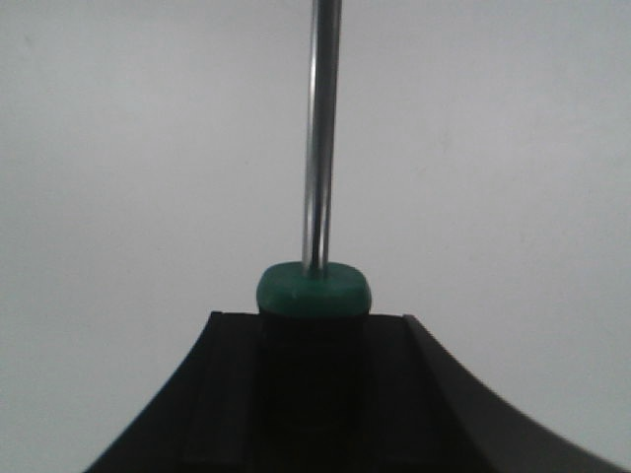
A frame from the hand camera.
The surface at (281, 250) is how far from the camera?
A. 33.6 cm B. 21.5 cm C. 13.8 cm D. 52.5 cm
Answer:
A
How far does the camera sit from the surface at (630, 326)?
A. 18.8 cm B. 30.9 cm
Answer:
B
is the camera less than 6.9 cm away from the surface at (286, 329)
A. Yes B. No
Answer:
B
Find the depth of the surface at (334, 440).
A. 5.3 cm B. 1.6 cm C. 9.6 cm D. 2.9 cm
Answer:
C
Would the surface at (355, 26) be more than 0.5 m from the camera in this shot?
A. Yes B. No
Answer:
B
